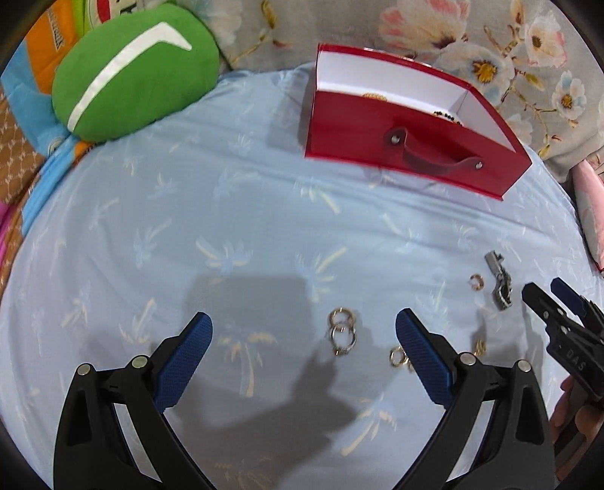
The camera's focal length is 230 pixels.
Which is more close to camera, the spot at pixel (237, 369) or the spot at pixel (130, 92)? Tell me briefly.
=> The spot at pixel (237, 369) is closest.
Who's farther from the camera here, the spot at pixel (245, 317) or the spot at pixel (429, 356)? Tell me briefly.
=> The spot at pixel (245, 317) is farther.
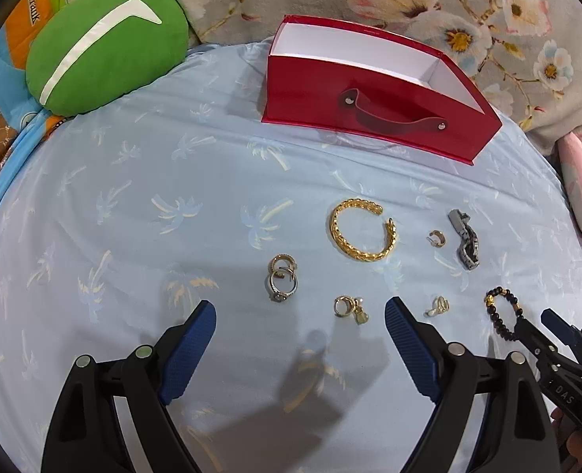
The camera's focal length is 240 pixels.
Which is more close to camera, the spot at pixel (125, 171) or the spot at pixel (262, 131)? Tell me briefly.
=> The spot at pixel (125, 171) is closest.
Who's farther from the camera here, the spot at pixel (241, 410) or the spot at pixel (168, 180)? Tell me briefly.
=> The spot at pixel (168, 180) is farther.
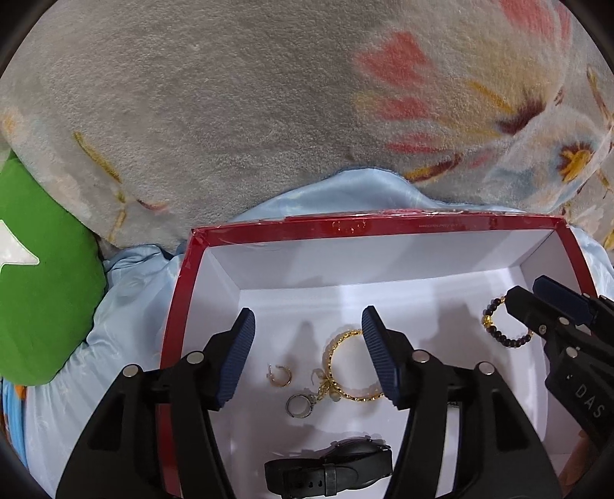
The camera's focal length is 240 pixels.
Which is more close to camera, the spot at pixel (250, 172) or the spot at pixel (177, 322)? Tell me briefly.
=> The spot at pixel (177, 322) is closest.
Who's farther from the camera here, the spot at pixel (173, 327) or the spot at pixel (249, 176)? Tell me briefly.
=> The spot at pixel (249, 176) is farther.
